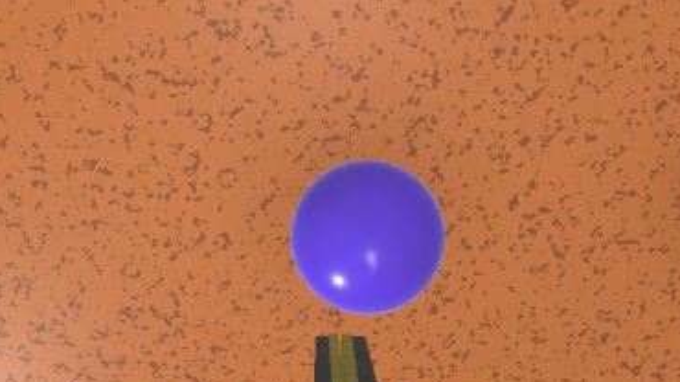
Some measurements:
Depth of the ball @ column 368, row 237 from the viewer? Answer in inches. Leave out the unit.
9.4

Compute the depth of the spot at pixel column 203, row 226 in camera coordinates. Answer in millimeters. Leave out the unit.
293

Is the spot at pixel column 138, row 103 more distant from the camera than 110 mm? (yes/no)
yes

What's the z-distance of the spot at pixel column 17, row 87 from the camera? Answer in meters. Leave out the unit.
0.266

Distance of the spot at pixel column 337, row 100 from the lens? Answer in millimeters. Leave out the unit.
275

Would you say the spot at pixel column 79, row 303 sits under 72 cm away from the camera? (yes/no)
yes

